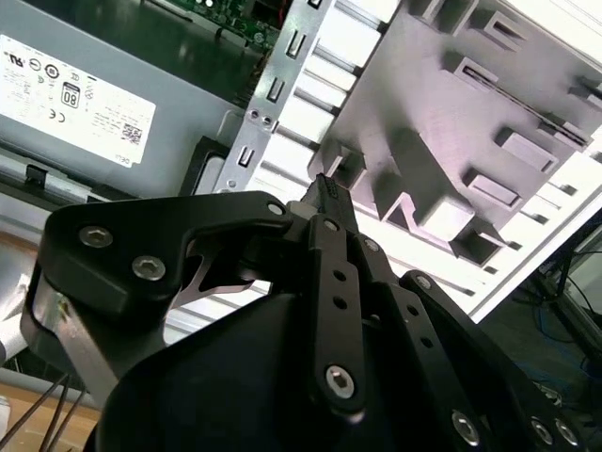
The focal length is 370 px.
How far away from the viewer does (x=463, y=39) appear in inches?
12.03

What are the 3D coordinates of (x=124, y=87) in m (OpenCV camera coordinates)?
(-0.090, -0.070, 0.190)

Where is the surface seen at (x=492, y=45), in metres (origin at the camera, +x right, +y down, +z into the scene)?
(0.160, -0.147, 0.306)

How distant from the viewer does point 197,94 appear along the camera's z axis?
19.1 centimetres

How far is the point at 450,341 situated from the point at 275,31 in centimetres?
27.6

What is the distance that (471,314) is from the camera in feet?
1.567

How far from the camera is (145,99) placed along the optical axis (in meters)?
0.193

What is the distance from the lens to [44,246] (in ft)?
0.241

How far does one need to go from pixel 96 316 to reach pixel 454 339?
91 millimetres

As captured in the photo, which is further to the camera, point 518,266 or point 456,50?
point 518,266

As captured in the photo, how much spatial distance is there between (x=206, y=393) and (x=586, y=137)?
0.386 m

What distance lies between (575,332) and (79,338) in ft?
4.144

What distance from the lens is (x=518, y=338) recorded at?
5.221 ft

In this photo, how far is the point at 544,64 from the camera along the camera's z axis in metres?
0.314

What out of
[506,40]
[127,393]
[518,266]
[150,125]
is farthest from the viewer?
[518,266]

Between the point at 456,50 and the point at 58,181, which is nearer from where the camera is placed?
the point at 58,181

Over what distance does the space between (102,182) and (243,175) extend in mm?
88

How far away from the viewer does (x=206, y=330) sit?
0.241 feet

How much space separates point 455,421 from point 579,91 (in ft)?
1.173

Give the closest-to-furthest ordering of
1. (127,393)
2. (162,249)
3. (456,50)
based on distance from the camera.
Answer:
(127,393) < (162,249) < (456,50)

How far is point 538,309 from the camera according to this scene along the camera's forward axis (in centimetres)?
149.2

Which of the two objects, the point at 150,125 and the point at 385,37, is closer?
the point at 150,125

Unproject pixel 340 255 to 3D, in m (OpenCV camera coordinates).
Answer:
(0.012, 0.009, 0.109)
